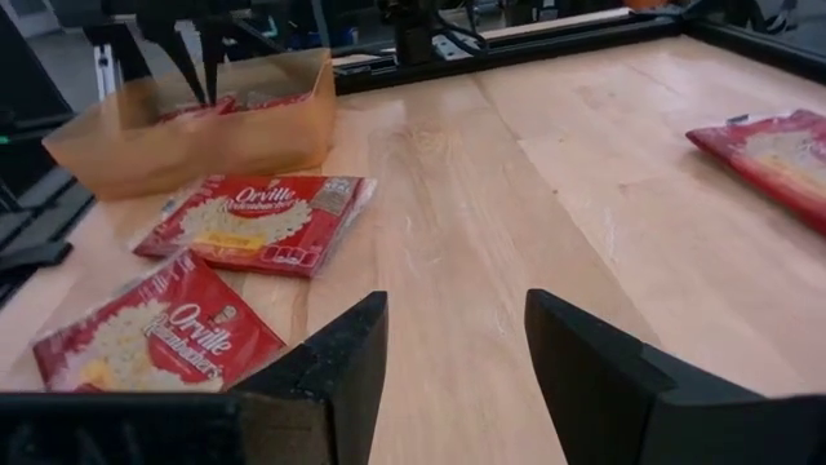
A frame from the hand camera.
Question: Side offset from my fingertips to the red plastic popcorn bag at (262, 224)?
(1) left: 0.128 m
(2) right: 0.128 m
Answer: 1

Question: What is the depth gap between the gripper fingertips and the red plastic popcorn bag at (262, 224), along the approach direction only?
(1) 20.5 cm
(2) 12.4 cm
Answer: 1

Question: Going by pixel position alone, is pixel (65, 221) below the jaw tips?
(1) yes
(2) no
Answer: 2

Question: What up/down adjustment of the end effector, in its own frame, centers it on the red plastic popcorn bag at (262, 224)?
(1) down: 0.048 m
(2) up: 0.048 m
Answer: 1

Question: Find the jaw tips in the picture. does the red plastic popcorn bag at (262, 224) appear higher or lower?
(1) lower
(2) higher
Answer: 2

